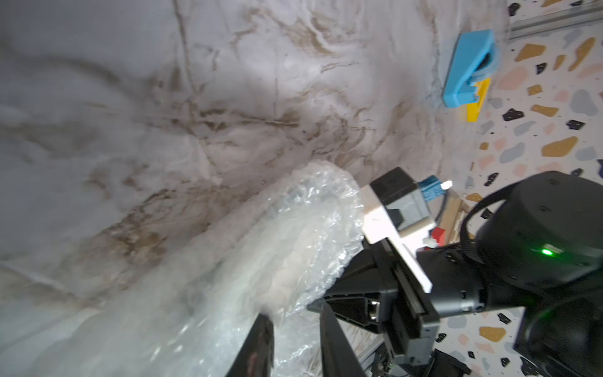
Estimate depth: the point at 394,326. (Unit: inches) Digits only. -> 7.1
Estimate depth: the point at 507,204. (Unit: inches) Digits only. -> 5.9
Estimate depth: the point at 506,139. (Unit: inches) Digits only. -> 23.1
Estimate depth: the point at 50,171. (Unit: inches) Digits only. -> 3.6
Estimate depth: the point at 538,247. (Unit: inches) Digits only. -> 5.1
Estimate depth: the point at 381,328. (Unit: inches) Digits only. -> 7.5
